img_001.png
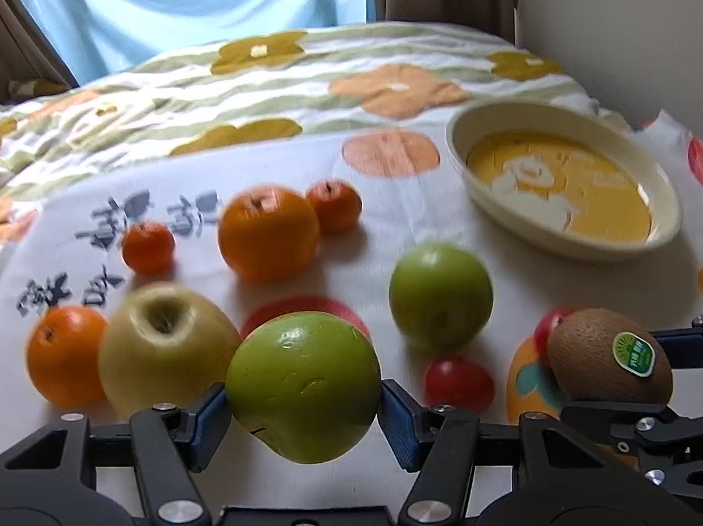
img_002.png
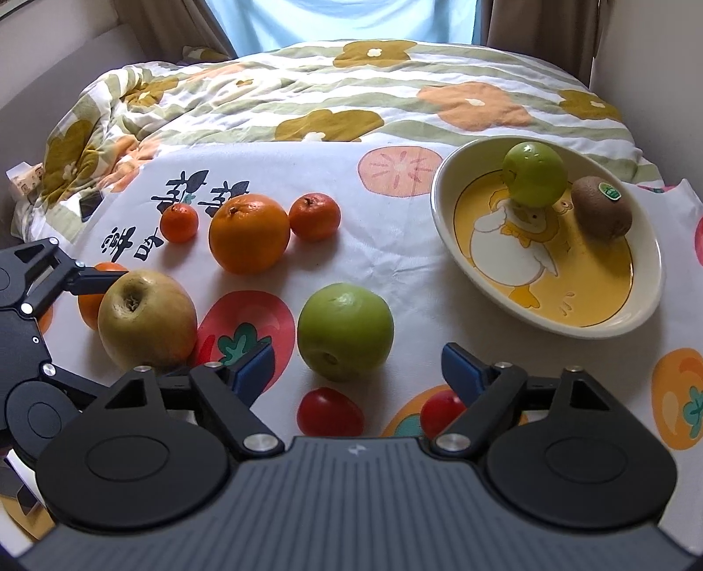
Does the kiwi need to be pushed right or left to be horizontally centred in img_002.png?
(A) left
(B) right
(A)
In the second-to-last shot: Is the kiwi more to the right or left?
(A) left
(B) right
(B)
